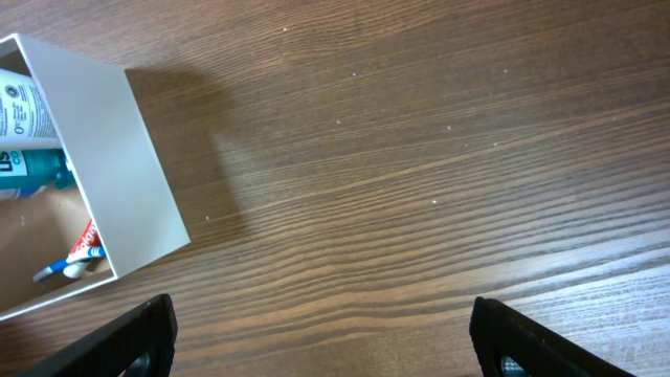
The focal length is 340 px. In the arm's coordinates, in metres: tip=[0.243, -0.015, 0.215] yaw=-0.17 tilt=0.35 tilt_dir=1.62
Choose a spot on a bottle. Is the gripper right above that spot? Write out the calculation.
Bottle: pixel (26, 126)
Going straight down, the gripper lands at: (352, 203)
Offset right in the picture ≈ -0.226 m
Offset up in the picture ≈ 0.063 m
Picture right, in the arm's axes = (cos(yaw), sin(yaw)) = (cos(-0.17), sin(-0.17)) = (0.986, -0.169)
Picture up, in the arm's axes = (-sin(yaw), cos(yaw)) = (0.169, 0.986)
Move = offset right × picture right + offset up × picture up = -0.226 × (0.986, -0.169) + 0.063 × (0.169, 0.986) = (-0.212, 0.100) m
Target = tip + move = (0.243, -0.015) + (-0.212, 0.100) = (0.031, 0.085) m
Length of the move = √((-0.212)² + 0.100²) = 0.234 m
Lined up (within 0.02 m)? 0.234 ≥ 0.02, so no
